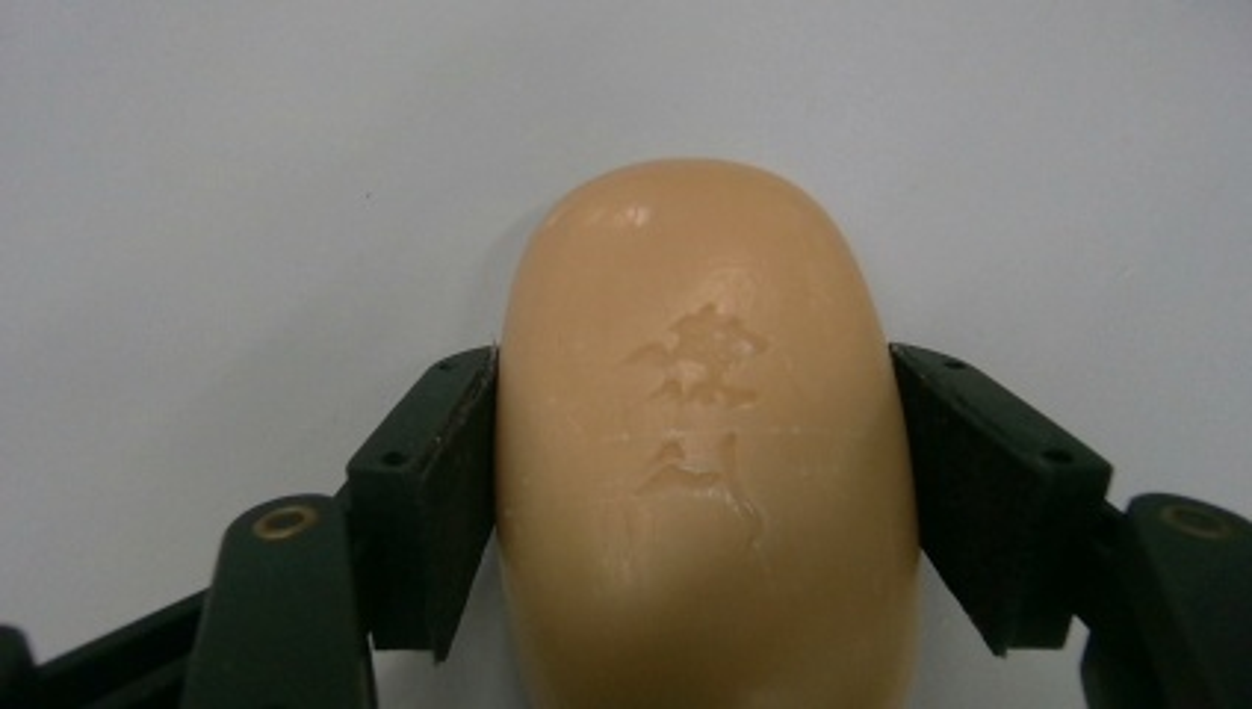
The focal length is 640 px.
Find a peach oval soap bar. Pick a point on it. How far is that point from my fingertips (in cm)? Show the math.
Where the fingertips would meet: at (680, 397), depth ≈ 11.4 cm
Peach oval soap bar: at (707, 518), depth ≈ 7.1 cm
Ahead = object depth - fingertip depth = 7.1 - 11.4 = -4.3 cm
Right of the fingertips ≈ -0.1 cm
Down from the fingertips ≈ 1.1 cm
Straight-line distance = sqrt(ahead^2 + right^2 + down^2) = sqrt((-4.3)^2 + (-0.1)^2 + 1.1^2) = 4.4 cm
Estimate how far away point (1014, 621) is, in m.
0.070
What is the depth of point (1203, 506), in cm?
6.4
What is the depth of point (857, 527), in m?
0.075
